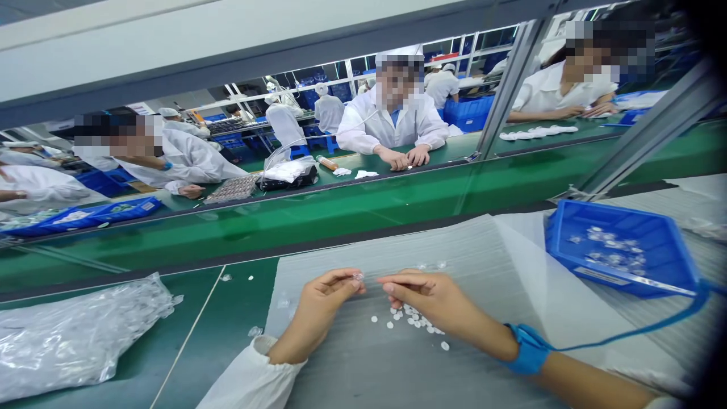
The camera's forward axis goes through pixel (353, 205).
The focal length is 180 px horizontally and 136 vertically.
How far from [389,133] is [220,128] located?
3392 millimetres

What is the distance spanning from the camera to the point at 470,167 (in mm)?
756

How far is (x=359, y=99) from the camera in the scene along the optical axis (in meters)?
0.86

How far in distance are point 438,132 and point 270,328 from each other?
1058 millimetres

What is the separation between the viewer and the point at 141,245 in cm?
100.7

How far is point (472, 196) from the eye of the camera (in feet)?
2.78

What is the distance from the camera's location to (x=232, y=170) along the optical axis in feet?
3.69

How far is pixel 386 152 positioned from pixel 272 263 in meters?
0.63

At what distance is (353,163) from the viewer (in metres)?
0.89

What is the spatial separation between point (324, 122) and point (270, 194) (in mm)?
2624

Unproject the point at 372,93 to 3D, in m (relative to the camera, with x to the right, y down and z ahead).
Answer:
(0.092, -0.717, 0.860)

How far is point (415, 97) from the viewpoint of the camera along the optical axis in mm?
922

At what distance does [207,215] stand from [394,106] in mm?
1393

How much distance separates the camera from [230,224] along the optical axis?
42.06 inches

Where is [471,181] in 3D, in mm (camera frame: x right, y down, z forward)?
(534, -138, 804)

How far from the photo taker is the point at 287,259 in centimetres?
43.2

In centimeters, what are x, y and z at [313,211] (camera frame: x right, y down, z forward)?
(-19.6, 4.5, 88.2)
